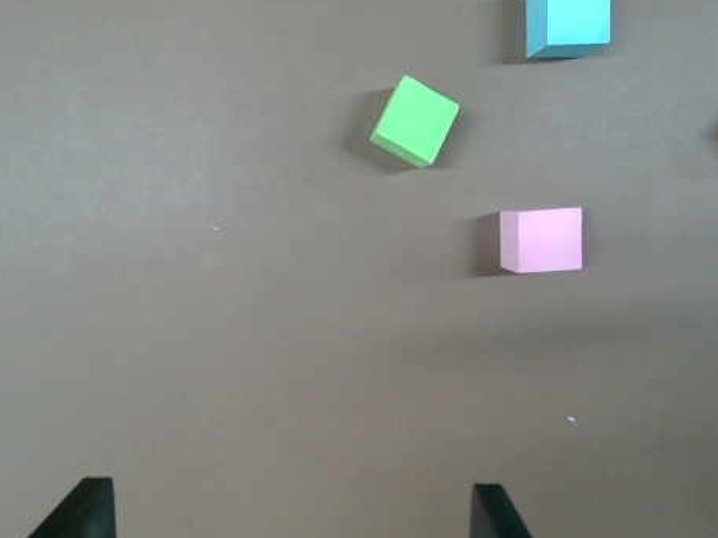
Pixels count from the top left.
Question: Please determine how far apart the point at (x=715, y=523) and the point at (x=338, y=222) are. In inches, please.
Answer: 21.6 in

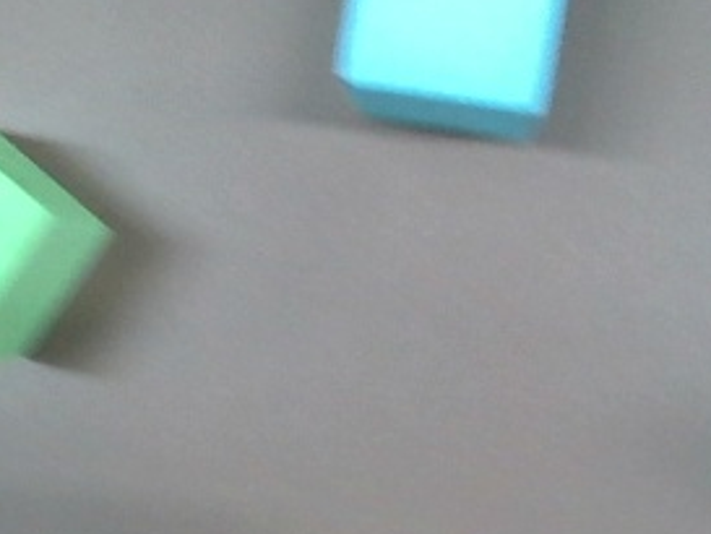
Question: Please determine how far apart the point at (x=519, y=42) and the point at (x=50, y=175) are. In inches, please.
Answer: 7.0 in

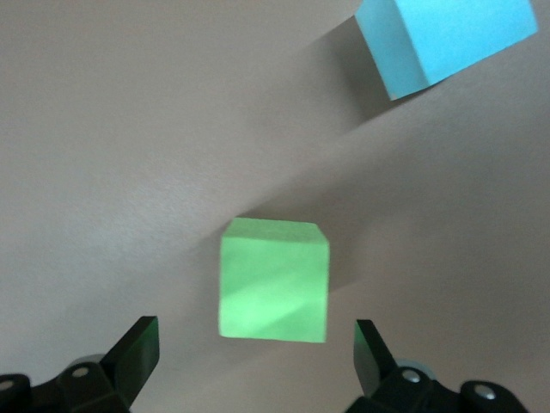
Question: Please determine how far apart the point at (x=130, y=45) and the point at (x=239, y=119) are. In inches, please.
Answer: 3.4 in

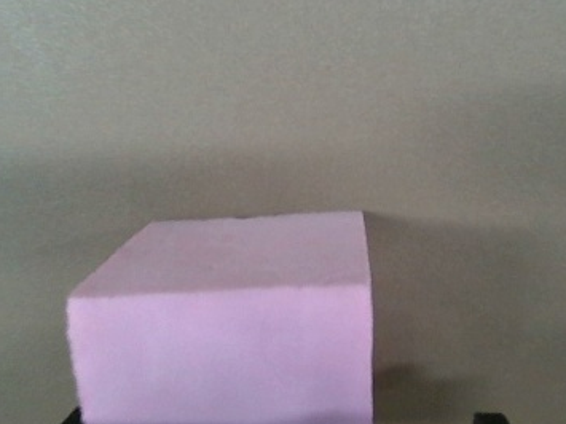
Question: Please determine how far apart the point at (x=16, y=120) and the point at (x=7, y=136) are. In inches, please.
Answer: 0.2 in

